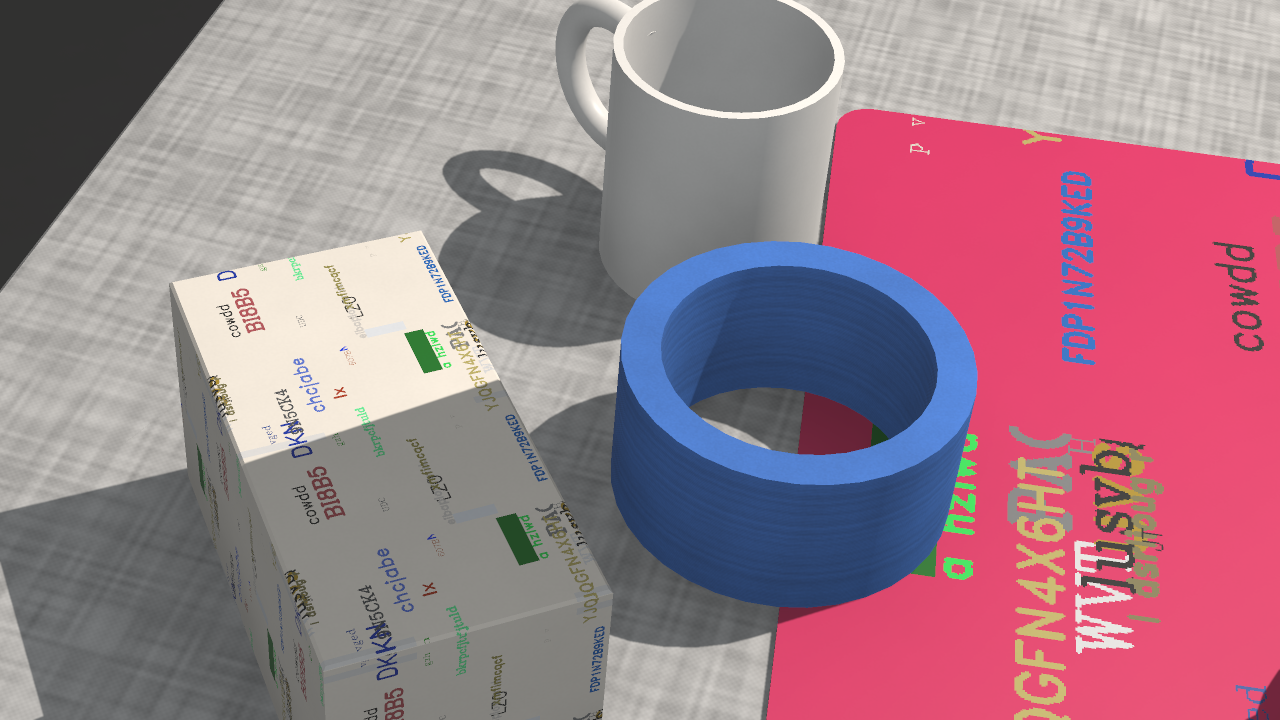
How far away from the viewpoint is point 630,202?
681 mm

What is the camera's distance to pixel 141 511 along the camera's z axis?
24.51 inches

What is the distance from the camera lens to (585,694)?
53.8 centimetres

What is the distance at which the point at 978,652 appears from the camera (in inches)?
23.70

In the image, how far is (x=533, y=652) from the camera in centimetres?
51.9

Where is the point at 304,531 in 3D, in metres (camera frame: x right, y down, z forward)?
(-0.078, 0.040, 0.522)

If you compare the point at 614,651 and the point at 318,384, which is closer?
the point at 318,384

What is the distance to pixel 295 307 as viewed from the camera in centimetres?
57.9

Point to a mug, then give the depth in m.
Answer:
(693,153), 0.654 m

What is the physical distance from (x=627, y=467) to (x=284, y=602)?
126 mm

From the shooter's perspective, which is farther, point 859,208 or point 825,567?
point 859,208

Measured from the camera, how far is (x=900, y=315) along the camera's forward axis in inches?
24.92

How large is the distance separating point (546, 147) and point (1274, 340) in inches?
9.66

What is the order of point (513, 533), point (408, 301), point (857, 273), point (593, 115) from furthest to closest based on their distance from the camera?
1. point (593, 115)
2. point (857, 273)
3. point (408, 301)
4. point (513, 533)

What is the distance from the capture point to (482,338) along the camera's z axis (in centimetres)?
68.4

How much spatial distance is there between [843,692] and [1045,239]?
0.208 meters

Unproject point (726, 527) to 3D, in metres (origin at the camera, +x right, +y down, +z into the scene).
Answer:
(0.023, 0.044, 0.593)

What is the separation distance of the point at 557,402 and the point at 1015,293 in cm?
15.5
